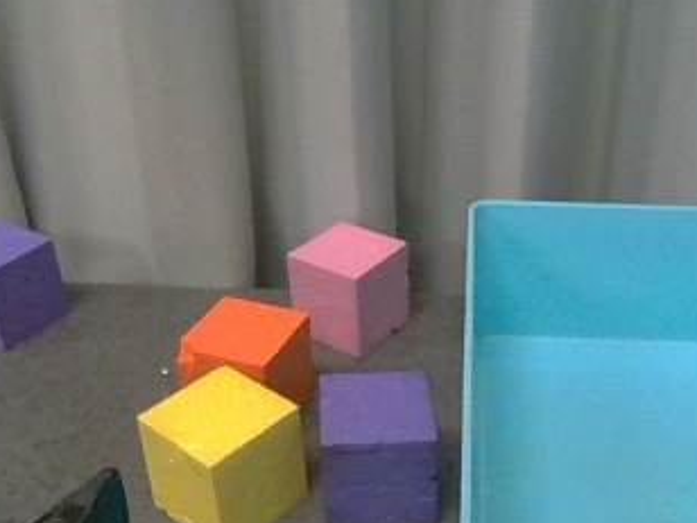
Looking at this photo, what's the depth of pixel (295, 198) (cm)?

71.4 centimeters

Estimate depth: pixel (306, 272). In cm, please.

61.9 centimeters

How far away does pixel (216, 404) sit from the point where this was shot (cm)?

46.8 centimeters

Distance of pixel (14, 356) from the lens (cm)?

63.5 centimeters

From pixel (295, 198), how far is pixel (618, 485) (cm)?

34.3 centimeters

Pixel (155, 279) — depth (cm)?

72.9 centimeters

